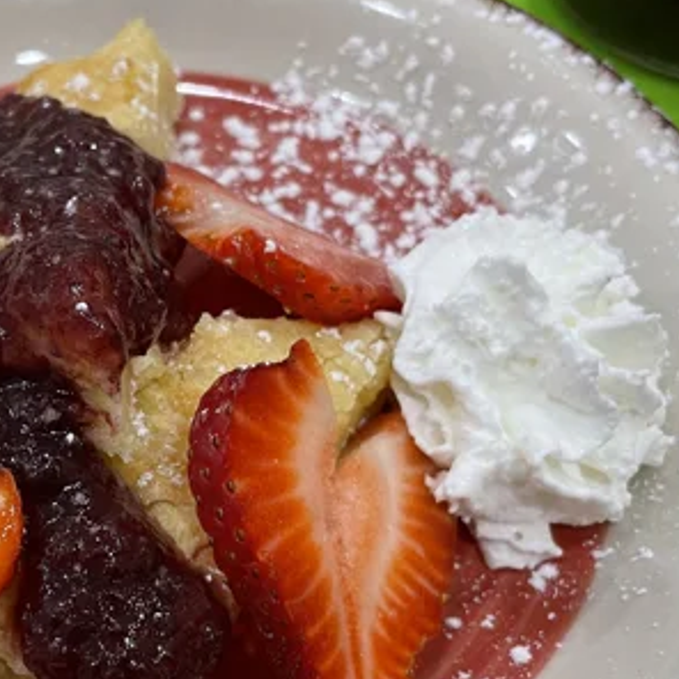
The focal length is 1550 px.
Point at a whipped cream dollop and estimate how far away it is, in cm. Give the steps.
Pixel: (528, 377)
Endpoints: (492, 212), (556, 556)
Apparent size = sqrt((556 - 492)**2 + (556 - 212)**2) = 350 px
True size ~ 5.1 cm
Distance from the camera = focal length * true size / apparent size = 1550 * 5.1 / 350 = 22.6 cm
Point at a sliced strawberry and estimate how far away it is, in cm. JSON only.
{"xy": [324, 553], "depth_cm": 20.5}
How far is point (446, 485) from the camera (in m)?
0.222
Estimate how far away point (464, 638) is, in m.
0.224
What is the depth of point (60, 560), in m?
0.200
